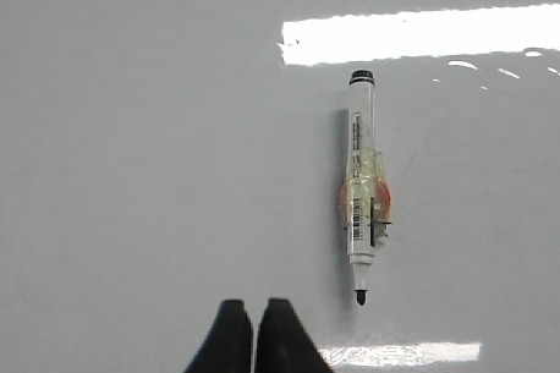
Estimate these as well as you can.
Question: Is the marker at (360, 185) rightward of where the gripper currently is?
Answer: yes

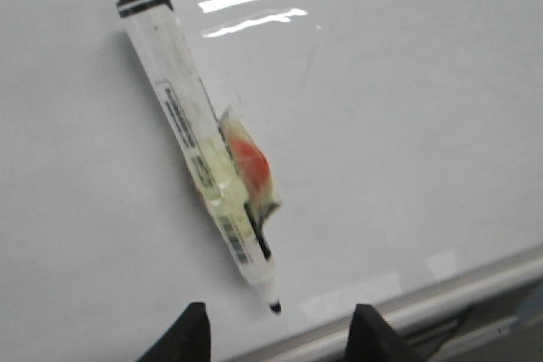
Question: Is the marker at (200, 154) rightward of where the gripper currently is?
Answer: no

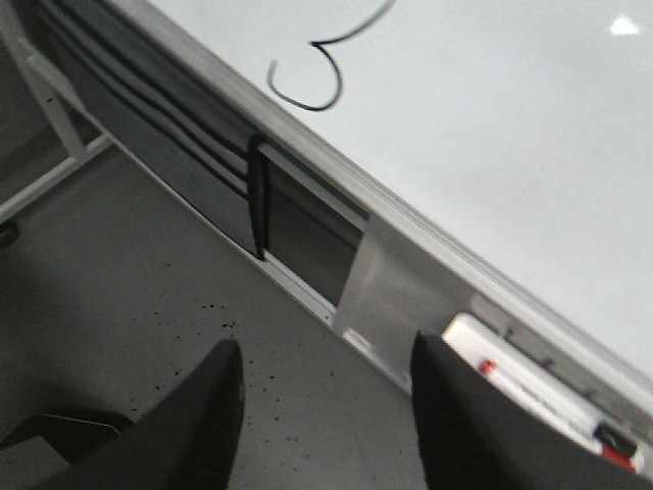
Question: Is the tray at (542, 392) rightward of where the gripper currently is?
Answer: yes

